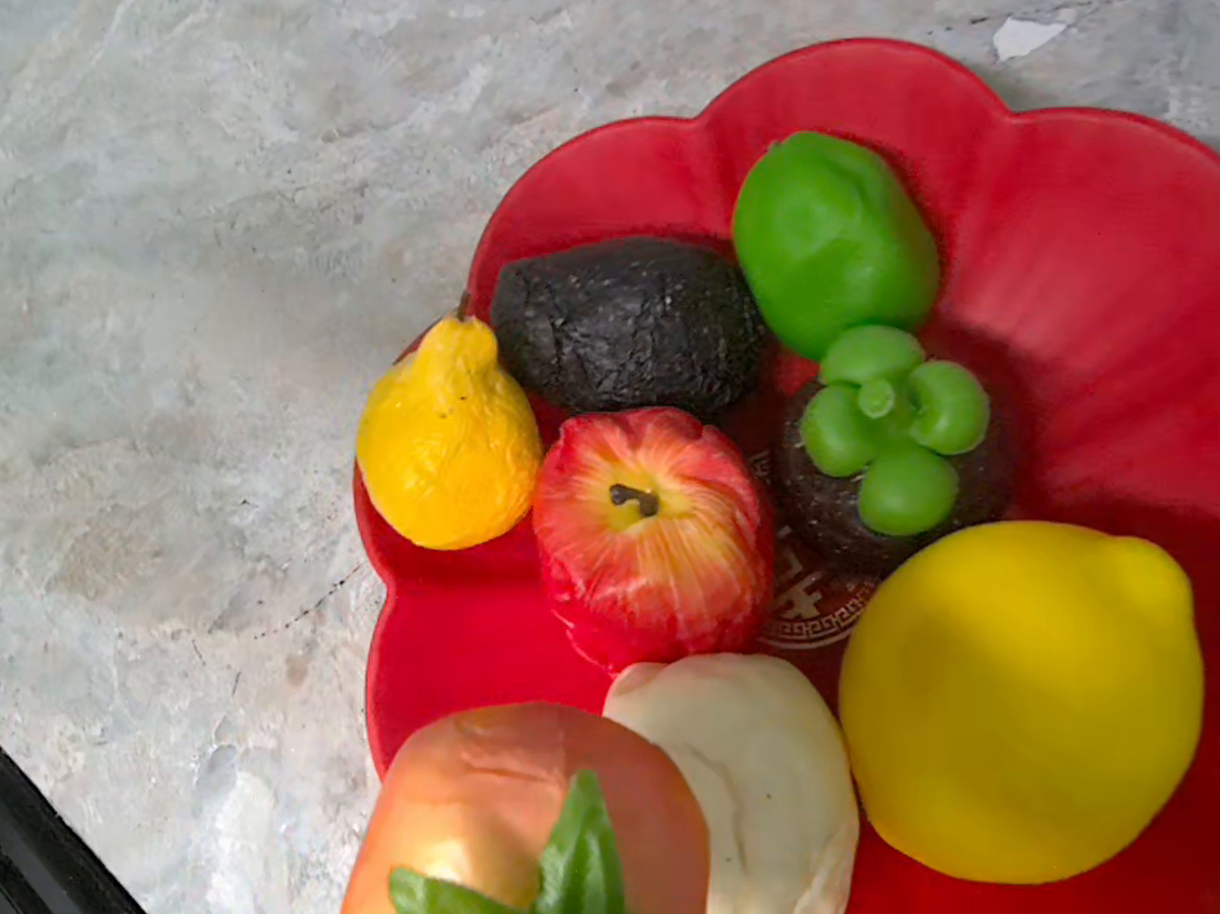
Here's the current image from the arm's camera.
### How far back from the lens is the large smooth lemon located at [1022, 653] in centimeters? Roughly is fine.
About 17 centimeters

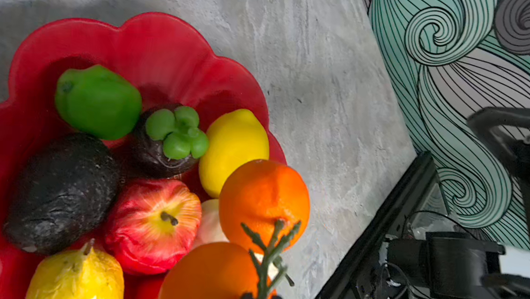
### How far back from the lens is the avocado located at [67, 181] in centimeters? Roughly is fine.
About 19 centimeters

